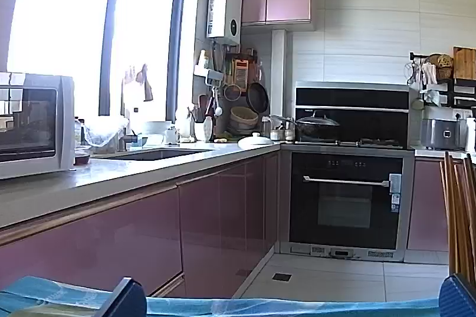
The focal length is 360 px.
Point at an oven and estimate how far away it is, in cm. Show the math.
Pixel: (348, 195)
Edges: (285, 199), (409, 205)
Span in the image = sqrt((409 - 285)^2 + (205 - 199)^2) = 124 px
Actual span: about 86.3 cm
Depth = focal length * actual span / span in the image = 360 * 86.3 / 124 = 250.5 cm
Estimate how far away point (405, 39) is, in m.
2.760
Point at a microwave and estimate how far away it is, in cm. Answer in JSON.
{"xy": [24, 121], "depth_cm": 68.4}
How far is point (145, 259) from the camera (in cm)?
96.8
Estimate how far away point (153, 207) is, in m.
1.012
